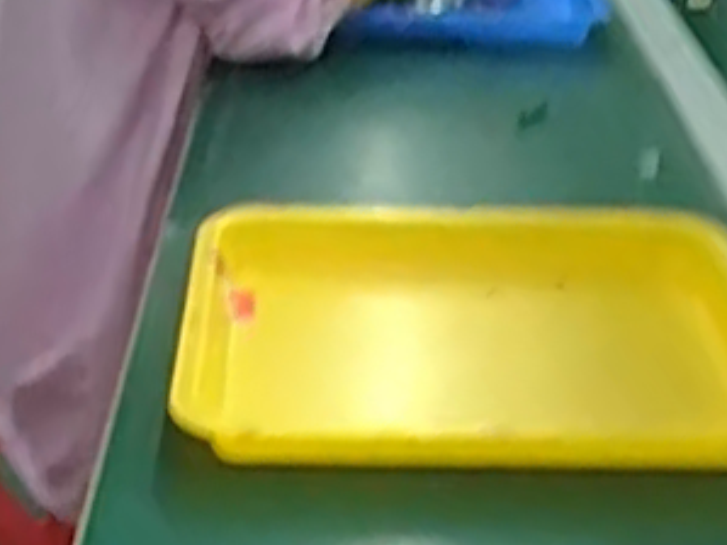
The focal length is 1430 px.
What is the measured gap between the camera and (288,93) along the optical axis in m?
1.158

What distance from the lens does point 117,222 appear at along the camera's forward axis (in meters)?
1.333

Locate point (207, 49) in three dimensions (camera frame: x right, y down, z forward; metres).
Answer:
(-0.131, -0.188, 1.213)

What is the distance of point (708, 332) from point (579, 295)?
0.085 meters

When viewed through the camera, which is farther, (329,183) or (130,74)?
(130,74)

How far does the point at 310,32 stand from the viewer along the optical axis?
1.227 m

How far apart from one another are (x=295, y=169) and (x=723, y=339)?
0.415 metres

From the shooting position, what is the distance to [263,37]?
1.219 m

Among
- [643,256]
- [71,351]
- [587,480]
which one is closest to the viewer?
[587,480]

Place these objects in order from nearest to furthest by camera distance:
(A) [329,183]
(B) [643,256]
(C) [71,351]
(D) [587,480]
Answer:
1. (D) [587,480]
2. (B) [643,256]
3. (A) [329,183]
4. (C) [71,351]

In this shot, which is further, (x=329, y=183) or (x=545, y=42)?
(x=545, y=42)

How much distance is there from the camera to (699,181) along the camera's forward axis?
1055 mm

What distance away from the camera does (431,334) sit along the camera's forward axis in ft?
2.793

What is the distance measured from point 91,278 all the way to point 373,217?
0.565 meters

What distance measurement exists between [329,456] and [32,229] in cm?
72.8

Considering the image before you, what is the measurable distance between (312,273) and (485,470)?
213mm

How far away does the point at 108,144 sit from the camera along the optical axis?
4.301ft

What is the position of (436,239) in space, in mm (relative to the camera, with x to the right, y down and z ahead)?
(45, -20, 883)

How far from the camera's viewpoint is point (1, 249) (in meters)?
1.370

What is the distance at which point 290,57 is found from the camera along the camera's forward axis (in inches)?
48.51

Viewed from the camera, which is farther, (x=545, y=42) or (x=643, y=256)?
(x=545, y=42)

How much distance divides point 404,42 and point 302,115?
0.525 ft

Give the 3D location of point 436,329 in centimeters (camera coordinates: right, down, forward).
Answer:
(4.3, 3.4, 85.3)
